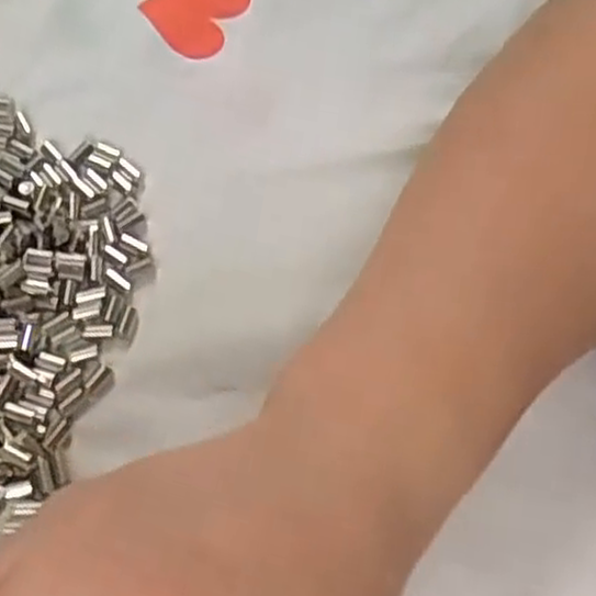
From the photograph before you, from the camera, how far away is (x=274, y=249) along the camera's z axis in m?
0.308

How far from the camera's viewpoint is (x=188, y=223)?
312 mm

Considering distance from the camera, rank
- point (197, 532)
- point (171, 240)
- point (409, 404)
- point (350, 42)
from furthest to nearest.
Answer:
point (350, 42)
point (171, 240)
point (409, 404)
point (197, 532)

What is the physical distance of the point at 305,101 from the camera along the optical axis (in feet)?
1.093

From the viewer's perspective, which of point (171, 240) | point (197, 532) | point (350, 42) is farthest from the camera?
point (350, 42)

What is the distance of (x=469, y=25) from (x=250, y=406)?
0.177m

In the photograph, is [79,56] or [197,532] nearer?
[197,532]

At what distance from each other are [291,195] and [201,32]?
0.084 meters

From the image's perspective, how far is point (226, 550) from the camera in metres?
0.169

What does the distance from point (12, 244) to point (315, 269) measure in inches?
4.29

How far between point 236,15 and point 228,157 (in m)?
0.071

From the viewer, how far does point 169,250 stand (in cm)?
30.7

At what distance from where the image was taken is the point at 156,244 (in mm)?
307

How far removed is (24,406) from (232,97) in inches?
5.73

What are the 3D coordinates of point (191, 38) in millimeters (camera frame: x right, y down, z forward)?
(-43, -106, 342)

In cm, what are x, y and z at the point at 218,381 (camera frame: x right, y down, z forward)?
(-2.7, 2.8, 28.9)

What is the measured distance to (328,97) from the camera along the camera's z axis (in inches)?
13.18

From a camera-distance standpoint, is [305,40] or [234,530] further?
[305,40]

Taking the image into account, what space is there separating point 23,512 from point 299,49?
204mm

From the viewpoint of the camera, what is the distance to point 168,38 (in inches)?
13.50

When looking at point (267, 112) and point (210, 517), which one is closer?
point (210, 517)

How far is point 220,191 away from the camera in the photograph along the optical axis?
1.042 ft

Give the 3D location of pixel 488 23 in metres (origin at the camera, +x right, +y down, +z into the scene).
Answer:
(0.075, -0.109, 0.348)
